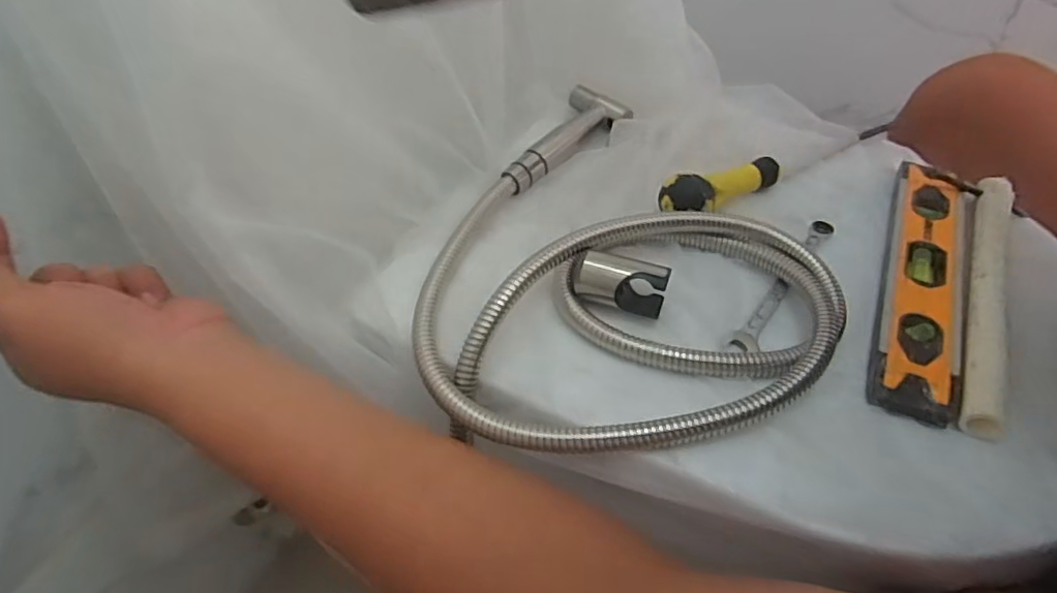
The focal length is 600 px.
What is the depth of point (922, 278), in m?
0.360
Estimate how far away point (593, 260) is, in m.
0.345
